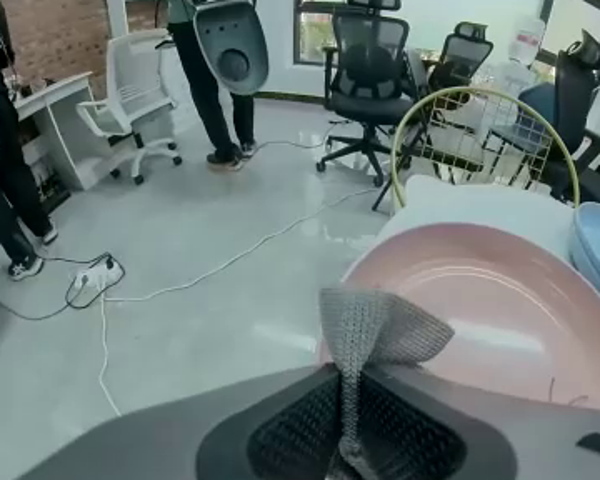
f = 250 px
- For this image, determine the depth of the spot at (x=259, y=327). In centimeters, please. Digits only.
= 87.9
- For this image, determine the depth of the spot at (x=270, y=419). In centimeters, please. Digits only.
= 7.4
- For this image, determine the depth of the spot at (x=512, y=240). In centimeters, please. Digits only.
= 16.9
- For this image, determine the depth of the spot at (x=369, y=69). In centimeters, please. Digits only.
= 143.3
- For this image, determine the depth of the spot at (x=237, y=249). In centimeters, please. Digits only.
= 114.4
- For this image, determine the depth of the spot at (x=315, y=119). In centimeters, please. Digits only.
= 229.5
